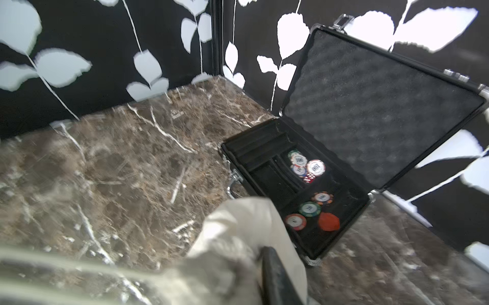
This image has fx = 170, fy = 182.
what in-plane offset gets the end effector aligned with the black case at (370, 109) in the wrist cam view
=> Right: 24.3cm / up: 1.8cm.
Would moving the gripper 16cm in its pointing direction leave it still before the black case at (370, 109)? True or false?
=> True.
